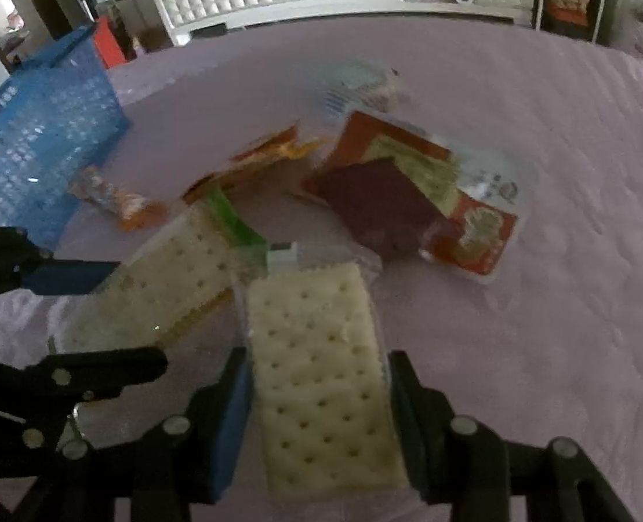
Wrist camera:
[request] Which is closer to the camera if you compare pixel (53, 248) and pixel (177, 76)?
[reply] Pixel (53, 248).
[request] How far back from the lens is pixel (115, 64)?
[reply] 1516 mm.
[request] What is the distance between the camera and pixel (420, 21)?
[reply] 343 mm.
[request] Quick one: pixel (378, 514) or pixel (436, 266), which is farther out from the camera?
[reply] Pixel (436, 266).
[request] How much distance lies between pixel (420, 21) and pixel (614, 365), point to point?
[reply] 403 mm.
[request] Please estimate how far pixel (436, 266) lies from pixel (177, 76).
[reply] 380 mm.
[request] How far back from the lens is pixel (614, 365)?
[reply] 138 mm.
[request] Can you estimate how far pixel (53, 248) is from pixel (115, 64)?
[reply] 1902 mm.
